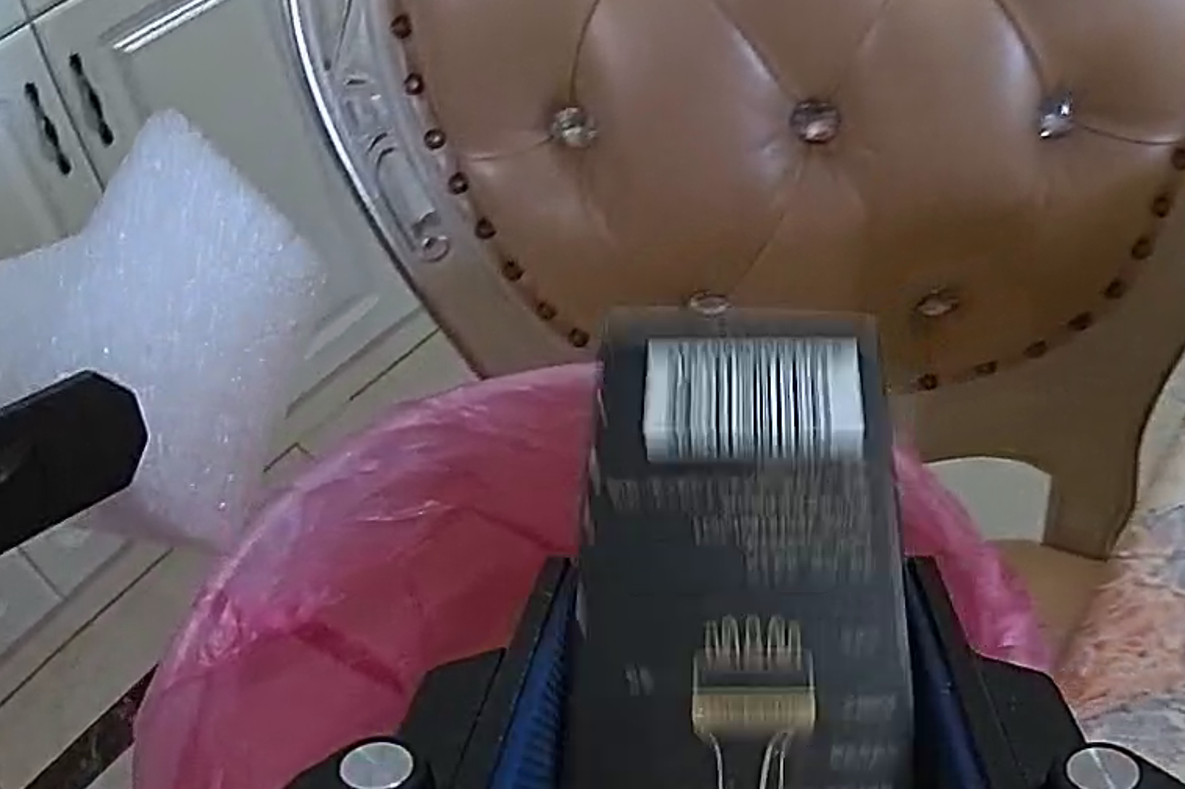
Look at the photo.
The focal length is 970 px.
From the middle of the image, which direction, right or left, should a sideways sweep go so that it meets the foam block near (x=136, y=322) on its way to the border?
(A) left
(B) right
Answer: (A)
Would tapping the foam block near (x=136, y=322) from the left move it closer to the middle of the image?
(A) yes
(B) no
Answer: (A)
